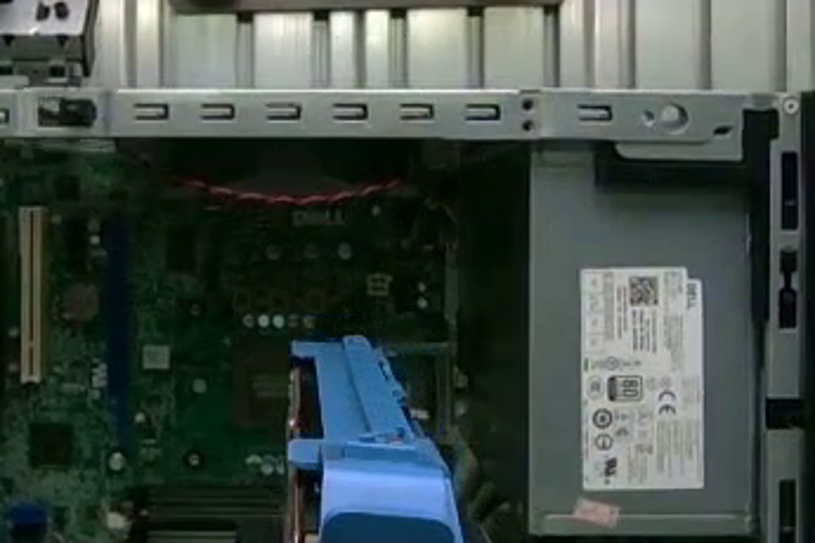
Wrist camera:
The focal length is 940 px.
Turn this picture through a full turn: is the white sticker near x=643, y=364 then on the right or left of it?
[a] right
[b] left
[a]

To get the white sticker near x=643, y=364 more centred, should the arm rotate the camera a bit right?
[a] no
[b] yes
[b]

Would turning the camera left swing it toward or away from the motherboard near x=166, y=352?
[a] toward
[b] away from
[a]

